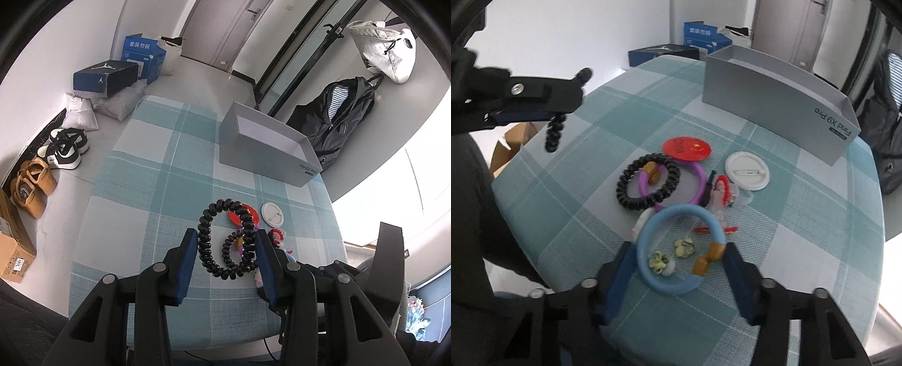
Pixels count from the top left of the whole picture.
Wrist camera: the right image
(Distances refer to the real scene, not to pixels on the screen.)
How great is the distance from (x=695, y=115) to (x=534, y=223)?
0.20 m

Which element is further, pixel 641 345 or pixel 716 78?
pixel 716 78

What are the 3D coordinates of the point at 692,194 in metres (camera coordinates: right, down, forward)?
(0.013, 0.009, 0.149)

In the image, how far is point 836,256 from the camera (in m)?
0.11

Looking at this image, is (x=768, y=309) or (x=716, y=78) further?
(x=716, y=78)

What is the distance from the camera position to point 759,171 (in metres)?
0.16

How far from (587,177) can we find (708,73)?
0.17 meters

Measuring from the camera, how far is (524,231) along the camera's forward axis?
126 millimetres

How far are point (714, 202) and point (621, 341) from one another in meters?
0.12

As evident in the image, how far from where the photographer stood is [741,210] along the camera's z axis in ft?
0.46

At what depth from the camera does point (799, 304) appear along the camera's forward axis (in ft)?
0.18

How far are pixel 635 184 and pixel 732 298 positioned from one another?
0.12 meters

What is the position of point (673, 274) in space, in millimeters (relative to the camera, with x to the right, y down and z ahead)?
(-2, 60, 115)

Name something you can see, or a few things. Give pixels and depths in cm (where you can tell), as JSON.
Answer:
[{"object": "purple bracelet", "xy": [698, 180]}, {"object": "blue bracelet", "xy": [678, 211]}, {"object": "red badge", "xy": [687, 149], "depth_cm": 16.3}, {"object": "white badge", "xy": [747, 172], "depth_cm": 15.9}]

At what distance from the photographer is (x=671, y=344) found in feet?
0.28

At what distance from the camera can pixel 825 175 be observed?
6.39 inches

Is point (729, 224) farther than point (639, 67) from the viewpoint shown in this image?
No

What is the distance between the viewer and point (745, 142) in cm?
18.3
